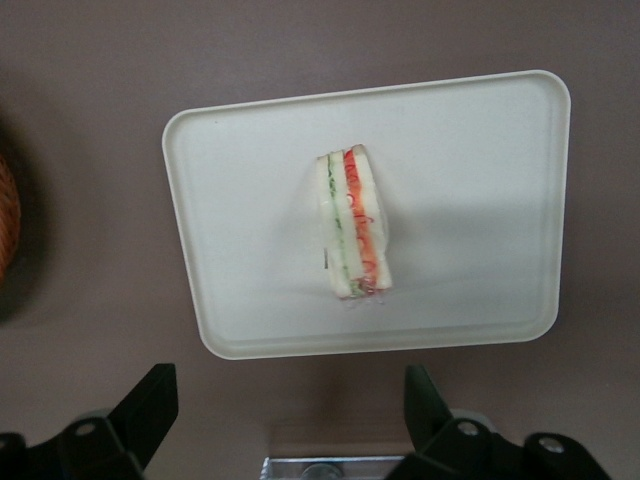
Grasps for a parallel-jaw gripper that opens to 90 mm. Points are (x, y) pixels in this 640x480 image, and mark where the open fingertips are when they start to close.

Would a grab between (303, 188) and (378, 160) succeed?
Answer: No

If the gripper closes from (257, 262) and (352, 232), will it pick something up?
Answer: No

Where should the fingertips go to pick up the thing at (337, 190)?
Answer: [[307, 263], [405, 231]]

